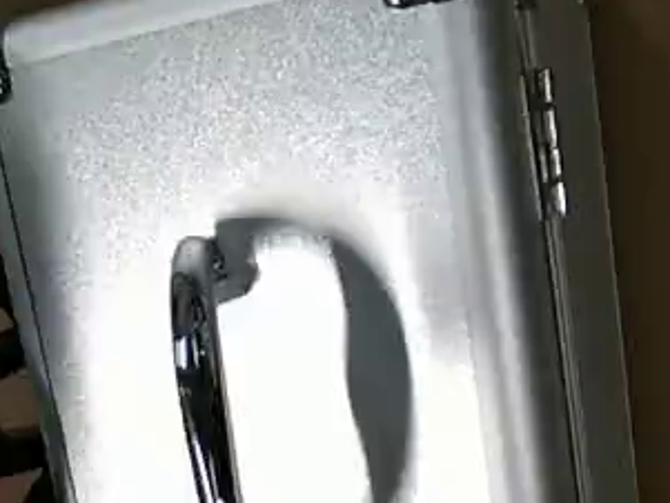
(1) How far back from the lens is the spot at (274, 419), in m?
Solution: 0.229 metres, roughly.
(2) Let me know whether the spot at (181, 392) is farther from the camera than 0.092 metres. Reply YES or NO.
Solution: YES
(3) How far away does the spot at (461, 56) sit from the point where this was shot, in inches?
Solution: I'd say 7.5 inches.
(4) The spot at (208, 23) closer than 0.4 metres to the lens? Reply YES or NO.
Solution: YES
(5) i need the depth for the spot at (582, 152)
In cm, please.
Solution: I'd estimate 27.7 centimetres.
